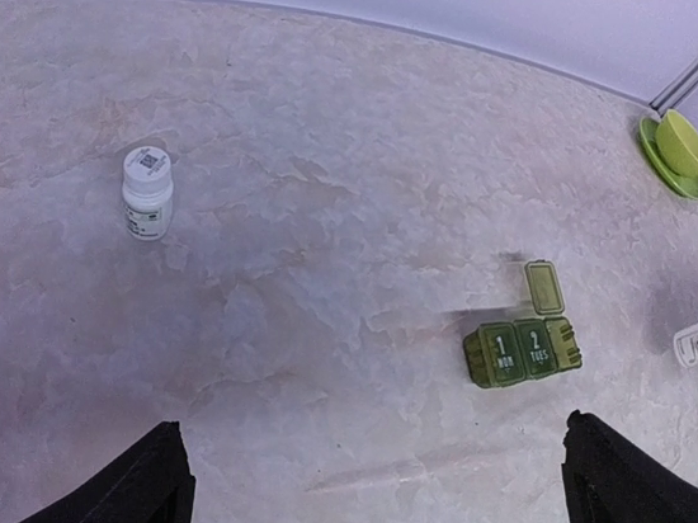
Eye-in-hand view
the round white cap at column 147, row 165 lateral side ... left
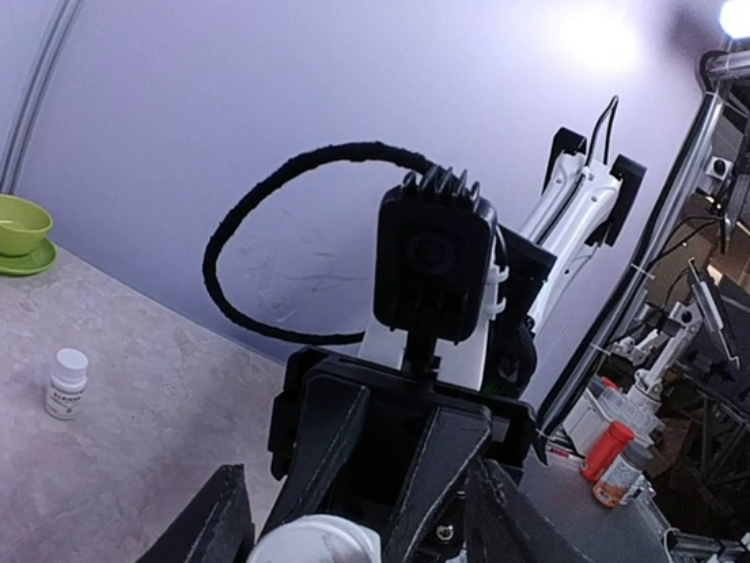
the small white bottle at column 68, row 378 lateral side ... left
